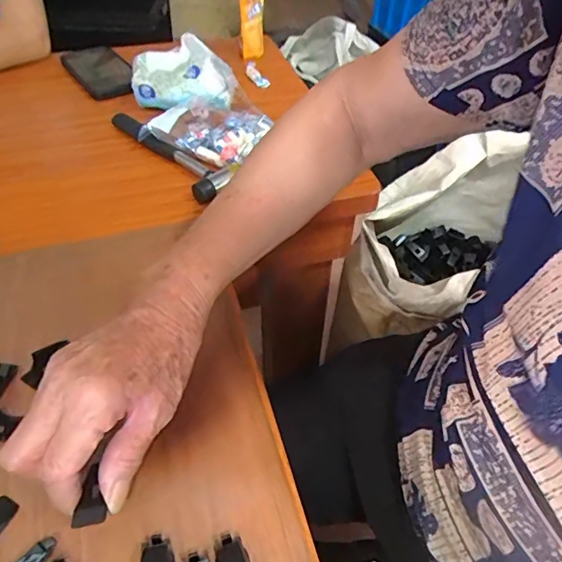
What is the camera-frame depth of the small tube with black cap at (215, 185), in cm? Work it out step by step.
Edges: (194, 197), (240, 165)
Real size across the view ≈ 6.1 cm
Size in the image = √((240 − 194)² + (197 − 165)²) = 56 px
Focal length ≈ 480 px
Distance = focal length × real size ÷ size in the image = 480 × 6.1 ÷ 56 = 52.3 cm
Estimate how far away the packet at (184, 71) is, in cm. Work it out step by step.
Edges: (131, 81), (238, 82)
Real size across the view ≈ 14.5 cm
Size in the image = √((238 − 131)² + (82 − 81)²) = 107 px
Distance = focal length × real size ÷ size in the image = 480 × 14.5 ÷ 107 = 65.0 cm
